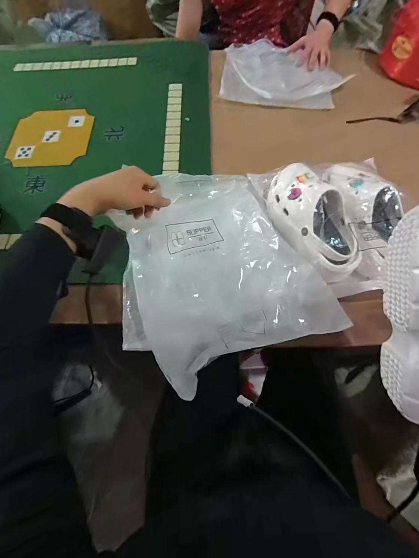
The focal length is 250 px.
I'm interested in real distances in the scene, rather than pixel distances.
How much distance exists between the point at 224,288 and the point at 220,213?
0.544 ft

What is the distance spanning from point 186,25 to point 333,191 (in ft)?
3.22

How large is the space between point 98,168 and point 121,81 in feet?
1.09

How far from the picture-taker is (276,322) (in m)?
0.38

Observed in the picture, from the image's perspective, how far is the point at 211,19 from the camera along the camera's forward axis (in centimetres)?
93.9

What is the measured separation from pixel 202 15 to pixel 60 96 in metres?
0.64

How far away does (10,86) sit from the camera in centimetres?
75.2

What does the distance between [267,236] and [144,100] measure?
0.59 meters

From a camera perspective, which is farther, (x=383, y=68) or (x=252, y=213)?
(x=383, y=68)

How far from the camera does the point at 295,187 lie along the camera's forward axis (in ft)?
1.60

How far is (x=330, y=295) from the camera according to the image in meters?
0.39

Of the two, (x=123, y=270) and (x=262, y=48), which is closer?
(x=123, y=270)

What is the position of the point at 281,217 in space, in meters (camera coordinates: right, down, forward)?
(0.147, -0.126, 0.509)

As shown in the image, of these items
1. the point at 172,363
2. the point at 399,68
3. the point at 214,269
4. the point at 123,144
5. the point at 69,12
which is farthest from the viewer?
the point at 69,12

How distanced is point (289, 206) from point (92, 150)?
20.23 inches

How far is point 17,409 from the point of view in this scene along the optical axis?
474 millimetres

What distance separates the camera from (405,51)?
2.239ft

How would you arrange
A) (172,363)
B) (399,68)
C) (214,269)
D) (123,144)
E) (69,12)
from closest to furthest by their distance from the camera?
(172,363)
(214,269)
(123,144)
(399,68)
(69,12)

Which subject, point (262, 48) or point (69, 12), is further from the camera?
point (69, 12)

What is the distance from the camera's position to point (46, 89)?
28.93 inches

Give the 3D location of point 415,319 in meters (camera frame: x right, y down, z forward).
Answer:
(0.218, 0.043, 0.265)

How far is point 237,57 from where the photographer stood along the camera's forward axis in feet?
2.50

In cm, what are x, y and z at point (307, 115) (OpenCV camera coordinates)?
(26.5, -44.4, 67.9)
